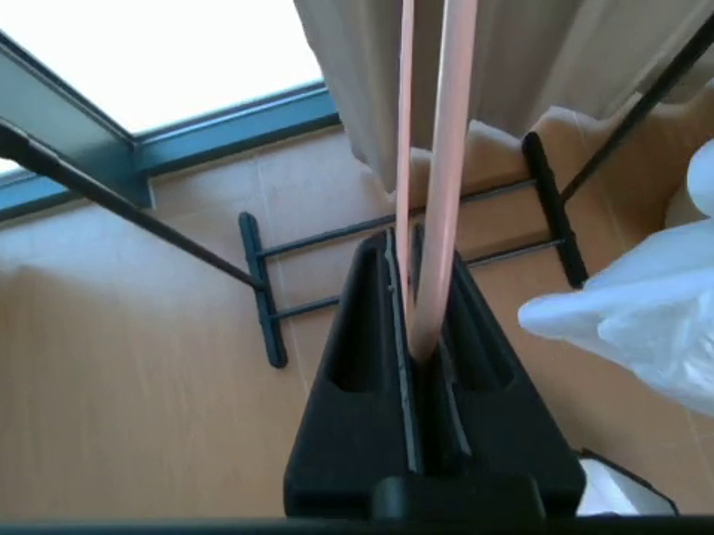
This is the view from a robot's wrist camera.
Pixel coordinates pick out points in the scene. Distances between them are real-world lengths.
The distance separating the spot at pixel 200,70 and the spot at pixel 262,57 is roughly 15 cm.
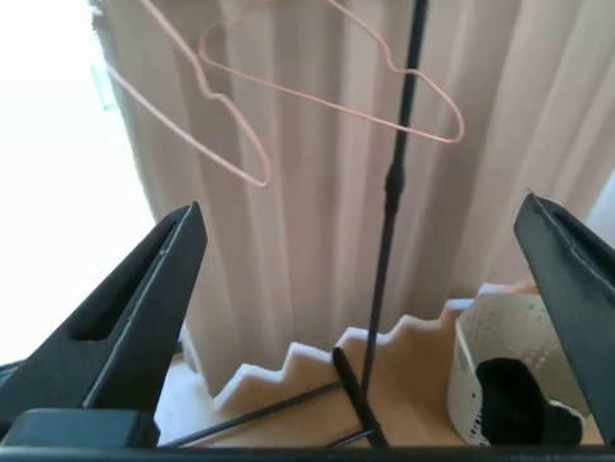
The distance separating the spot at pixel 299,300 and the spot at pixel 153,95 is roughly 72 cm.
